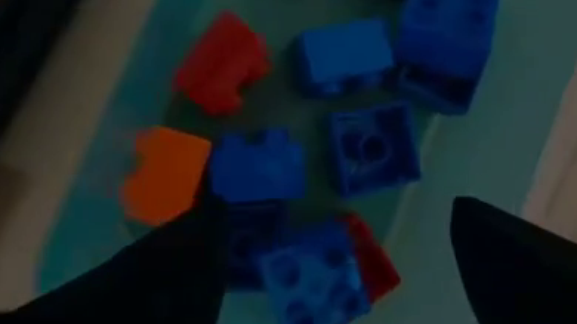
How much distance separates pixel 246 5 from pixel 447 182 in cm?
11.6

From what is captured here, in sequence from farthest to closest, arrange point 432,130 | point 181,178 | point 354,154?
point 432,130 > point 354,154 > point 181,178

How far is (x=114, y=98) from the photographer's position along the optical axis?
0.611 ft

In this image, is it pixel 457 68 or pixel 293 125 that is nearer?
pixel 457 68

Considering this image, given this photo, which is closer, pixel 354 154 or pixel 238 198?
pixel 238 198

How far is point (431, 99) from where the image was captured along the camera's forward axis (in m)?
0.19

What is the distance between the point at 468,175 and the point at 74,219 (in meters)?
0.17

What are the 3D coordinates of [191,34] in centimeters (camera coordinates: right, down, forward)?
(-3.8, -5.0, 18.8)

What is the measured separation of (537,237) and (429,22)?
102 mm

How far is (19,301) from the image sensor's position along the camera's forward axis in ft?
0.61

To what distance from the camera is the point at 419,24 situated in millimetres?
164

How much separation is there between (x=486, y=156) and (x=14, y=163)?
19.6cm

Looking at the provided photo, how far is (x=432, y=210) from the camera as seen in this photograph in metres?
0.21

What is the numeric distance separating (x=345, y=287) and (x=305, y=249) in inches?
0.72

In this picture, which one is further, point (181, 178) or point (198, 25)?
point (198, 25)

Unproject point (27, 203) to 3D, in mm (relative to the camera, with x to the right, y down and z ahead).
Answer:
(-98, 15, 184)

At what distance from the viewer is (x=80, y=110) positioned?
184 millimetres

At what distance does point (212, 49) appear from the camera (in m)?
0.16

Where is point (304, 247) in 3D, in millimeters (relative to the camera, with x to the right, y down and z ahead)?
(5, 28, 159)

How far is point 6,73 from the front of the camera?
16.8 cm

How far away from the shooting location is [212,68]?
0.16m

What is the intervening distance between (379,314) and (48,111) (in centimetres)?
15.9

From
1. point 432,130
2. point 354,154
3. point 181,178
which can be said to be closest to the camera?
point 181,178
